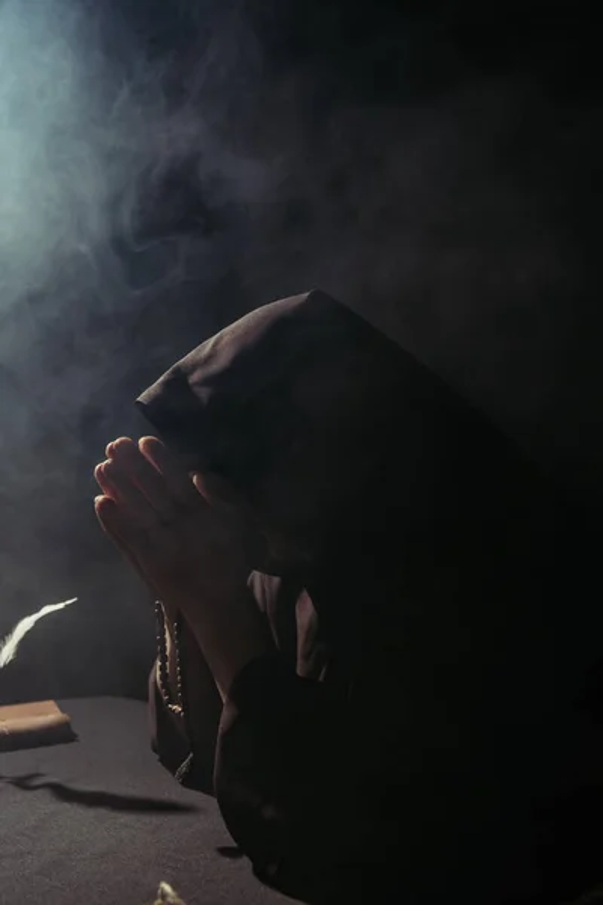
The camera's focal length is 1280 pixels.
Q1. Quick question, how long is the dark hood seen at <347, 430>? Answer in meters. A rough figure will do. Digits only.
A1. 0.4

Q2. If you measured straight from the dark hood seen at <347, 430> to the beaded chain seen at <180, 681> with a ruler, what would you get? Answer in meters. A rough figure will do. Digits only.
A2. 0.4

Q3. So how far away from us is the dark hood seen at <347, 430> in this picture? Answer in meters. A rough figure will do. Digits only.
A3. 1.2

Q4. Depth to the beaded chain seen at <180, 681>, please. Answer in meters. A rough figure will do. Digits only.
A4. 1.4

